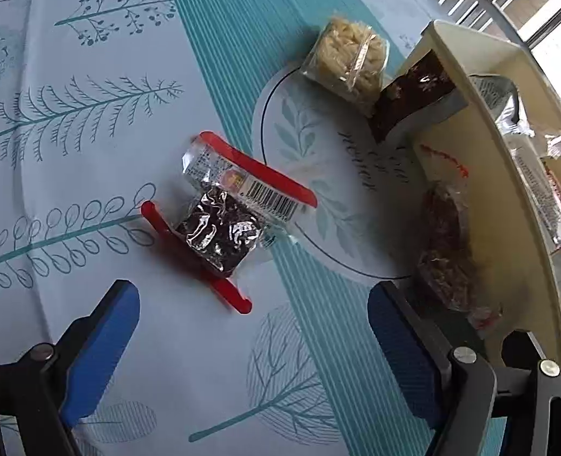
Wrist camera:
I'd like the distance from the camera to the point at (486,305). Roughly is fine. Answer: Roughly 23 centimeters.
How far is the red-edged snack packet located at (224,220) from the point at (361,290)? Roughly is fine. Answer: Roughly 10 centimeters.
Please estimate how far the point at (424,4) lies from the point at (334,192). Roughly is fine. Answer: Roughly 41 centimeters.
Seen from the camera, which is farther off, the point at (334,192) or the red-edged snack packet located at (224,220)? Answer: The point at (334,192).
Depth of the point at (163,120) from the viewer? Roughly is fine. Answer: Roughly 20 centimeters.
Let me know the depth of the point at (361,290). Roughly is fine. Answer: Roughly 22 centimeters.
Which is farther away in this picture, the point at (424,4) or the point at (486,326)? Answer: The point at (424,4).
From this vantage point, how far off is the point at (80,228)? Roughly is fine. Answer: Roughly 16 centimeters.
